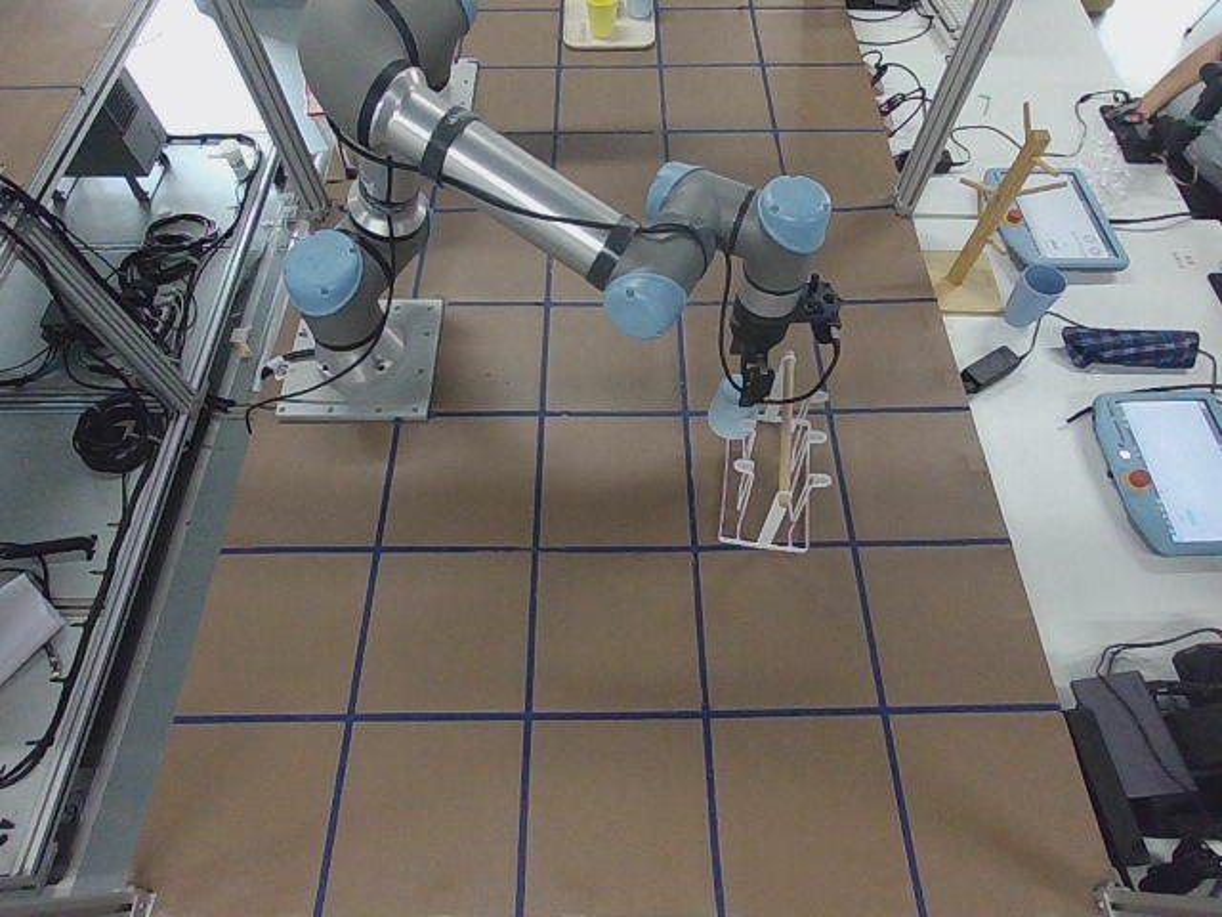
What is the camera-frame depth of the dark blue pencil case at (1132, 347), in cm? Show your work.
Actual size: about 23.5 cm
Edges: (1066, 347), (1198, 347)
Size in the image = 1198 - 1066 = 132 px
Focal length: about 700 px
Distance from the camera = focal length * actual size / size in the image = 700 * 23.5 / 132 = 124.6 cm
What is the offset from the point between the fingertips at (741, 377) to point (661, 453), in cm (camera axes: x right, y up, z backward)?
-10.5, -11.0, -13.6
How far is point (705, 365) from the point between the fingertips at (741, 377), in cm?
22.4
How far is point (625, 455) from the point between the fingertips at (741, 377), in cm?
24.0
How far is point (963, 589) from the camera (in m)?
1.023
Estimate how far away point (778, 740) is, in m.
0.926
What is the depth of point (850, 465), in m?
1.127
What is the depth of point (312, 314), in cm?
105.1
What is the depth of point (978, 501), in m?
1.089
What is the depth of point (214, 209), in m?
2.343
